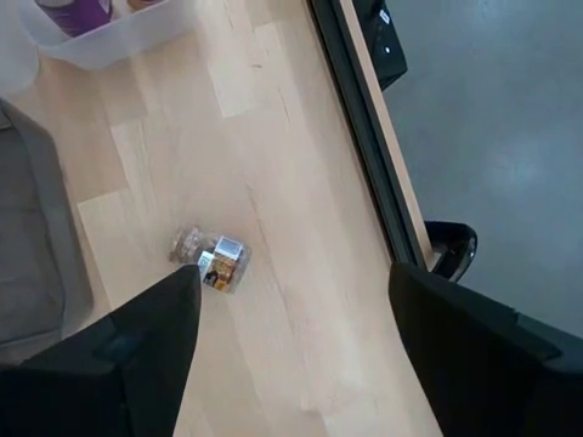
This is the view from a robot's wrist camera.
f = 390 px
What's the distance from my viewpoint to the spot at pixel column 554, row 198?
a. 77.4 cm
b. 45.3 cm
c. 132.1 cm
c. 132.1 cm
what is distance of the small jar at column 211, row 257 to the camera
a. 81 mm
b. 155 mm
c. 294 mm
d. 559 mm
c. 294 mm
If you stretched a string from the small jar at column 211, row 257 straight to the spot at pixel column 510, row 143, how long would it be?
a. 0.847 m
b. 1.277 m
b. 1.277 m
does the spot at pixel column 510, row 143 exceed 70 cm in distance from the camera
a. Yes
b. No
a. Yes
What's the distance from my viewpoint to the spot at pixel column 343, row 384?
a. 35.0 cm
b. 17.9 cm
a. 35.0 cm
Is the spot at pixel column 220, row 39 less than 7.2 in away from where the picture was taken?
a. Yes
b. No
b. No
